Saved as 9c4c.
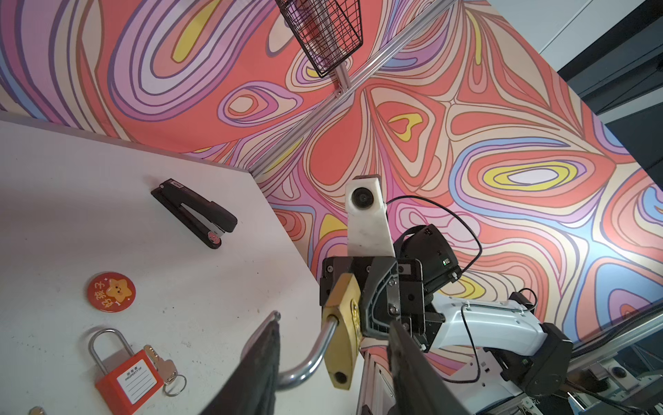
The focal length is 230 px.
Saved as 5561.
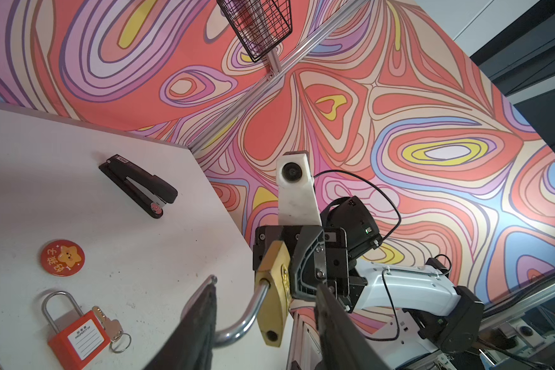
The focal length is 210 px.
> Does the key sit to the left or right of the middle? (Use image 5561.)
left
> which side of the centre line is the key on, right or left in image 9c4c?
left
